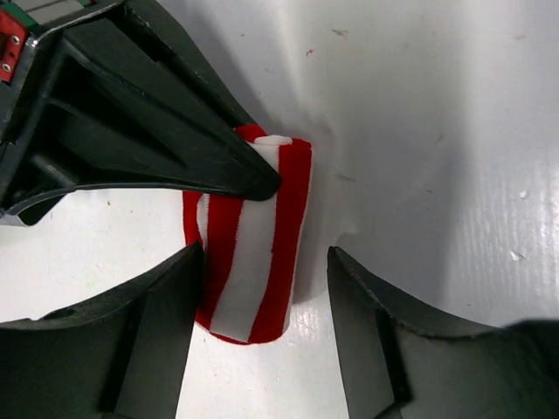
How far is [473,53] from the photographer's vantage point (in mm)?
117

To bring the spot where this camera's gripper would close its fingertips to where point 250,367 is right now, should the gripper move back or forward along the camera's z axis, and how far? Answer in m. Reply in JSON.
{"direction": "forward", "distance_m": 0.043}

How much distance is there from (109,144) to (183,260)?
0.169ft

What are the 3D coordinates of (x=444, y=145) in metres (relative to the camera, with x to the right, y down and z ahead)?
(0.062, -0.025, 0.126)

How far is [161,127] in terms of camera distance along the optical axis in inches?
4.59

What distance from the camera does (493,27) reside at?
0.113m

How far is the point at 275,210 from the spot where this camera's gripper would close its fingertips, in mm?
25

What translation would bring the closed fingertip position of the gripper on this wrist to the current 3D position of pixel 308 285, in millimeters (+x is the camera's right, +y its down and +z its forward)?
(21, 18, 15)

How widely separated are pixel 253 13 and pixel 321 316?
14.5 cm

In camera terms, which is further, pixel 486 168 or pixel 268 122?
pixel 268 122

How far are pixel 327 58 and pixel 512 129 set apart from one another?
2.92 inches

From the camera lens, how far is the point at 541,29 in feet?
0.353

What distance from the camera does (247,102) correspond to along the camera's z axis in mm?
164

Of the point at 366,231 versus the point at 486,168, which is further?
the point at 366,231

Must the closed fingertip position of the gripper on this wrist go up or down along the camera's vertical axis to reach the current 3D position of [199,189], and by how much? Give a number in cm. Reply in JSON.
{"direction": "up", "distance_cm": 2.6}

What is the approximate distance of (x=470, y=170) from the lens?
0.406 ft

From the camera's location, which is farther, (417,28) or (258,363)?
(258,363)

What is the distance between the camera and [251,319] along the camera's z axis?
0.458ft

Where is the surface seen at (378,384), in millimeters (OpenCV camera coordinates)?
(22, 37, 73)

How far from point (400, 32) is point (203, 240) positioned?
0.112 metres

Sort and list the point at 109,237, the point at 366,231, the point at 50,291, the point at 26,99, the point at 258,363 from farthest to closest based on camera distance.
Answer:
the point at 50,291
the point at 109,237
the point at 258,363
the point at 366,231
the point at 26,99

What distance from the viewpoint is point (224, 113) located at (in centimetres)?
12.8

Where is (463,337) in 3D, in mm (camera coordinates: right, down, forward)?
(23, 15, 42)

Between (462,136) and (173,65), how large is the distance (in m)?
0.107

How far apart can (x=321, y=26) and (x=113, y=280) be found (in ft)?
0.690

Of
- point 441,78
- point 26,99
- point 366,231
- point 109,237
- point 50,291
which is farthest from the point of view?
point 50,291

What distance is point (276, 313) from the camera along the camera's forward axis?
0.464ft
